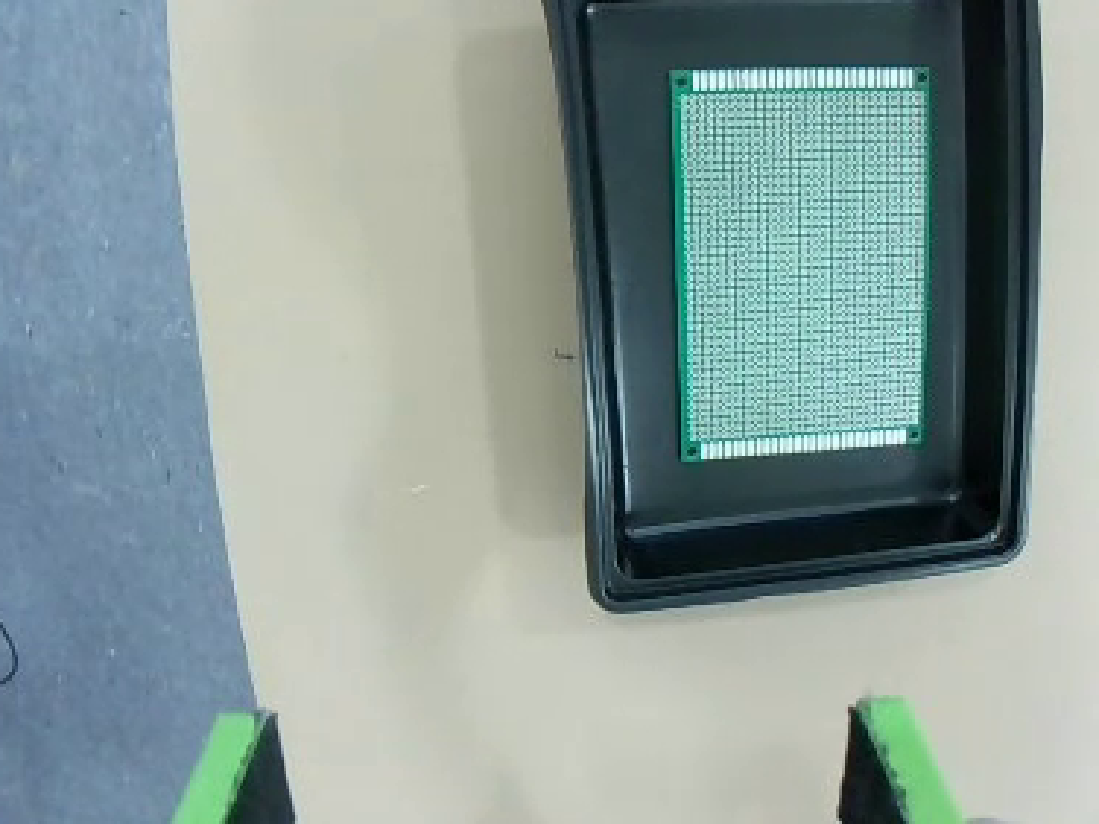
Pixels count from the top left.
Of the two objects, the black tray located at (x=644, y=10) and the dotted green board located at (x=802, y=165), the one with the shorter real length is the dotted green board.
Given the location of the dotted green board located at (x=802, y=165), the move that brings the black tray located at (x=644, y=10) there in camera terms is 4.8 centimeters to the right, 4.2 centimeters down and 1.6 centimeters forward.
